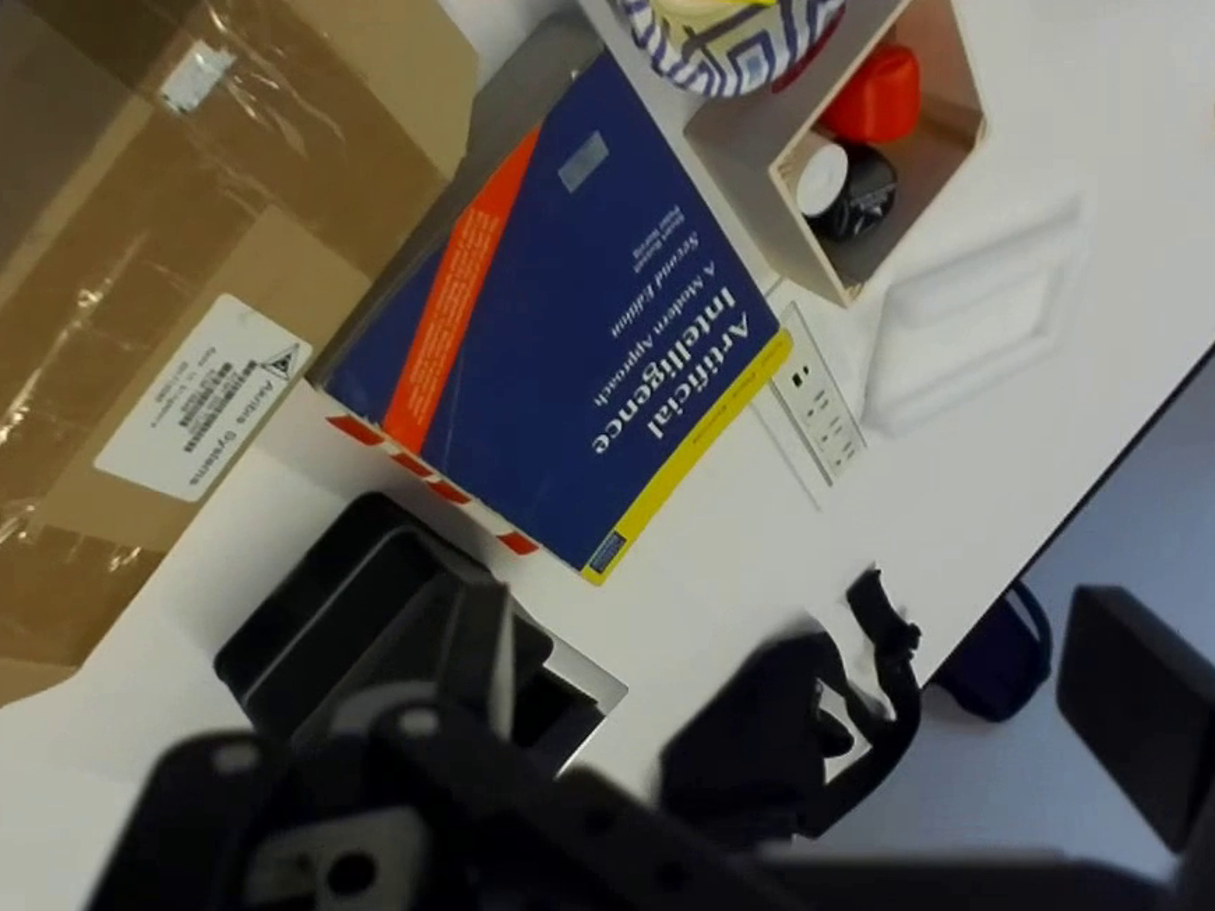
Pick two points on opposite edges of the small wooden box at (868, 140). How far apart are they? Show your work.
True size ~ 14.7 cm
Edge pixels: (747, 225), (970, 69)
Apparent size = sqrt((970 - 747)**2 + (225 - 69)**2) = 272 px
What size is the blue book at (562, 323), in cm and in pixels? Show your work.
True size ~ 18.0 cm
Edge pixels: (451, 480), (678, 163)
Apparent size = sqrt((678 - 451)**2 + (480 - 163)**2) = 390 px
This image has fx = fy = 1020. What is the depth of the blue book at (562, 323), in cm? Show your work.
Distance = focal length * true size / apparent size = 1020 * 18.0 / 390 = 47.1 cm
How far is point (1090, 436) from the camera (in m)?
1.101
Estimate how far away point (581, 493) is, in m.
0.546
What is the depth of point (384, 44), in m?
0.347
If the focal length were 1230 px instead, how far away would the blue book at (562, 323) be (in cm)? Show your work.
Distance = focal length * true size / apparent size = 1230 * 18.0 / 390 = 56.8 cm
